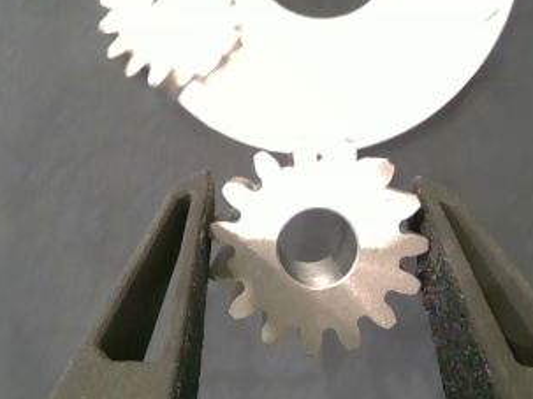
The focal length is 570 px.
Find the distance between point (431, 71) and point (14, 120). Give it in millimeters. Roughly is fine. Answer: about 151 millimetres
Assess if point (479, 229) is at a larger distance from the camera than point (444, 98). Answer: nope
Which one is more in the foreground, point (111, 25) or point (94, 229)? Answer: point (111, 25)
i need the depth for point (14, 120)
Give it in millimeters. Roughly is fine. Answer: about 210 millimetres
Based on this photo, what's the distance between point (94, 229) and point (444, 98)? Give it in millimeters. Roughly is fine. Answer: about 134 millimetres
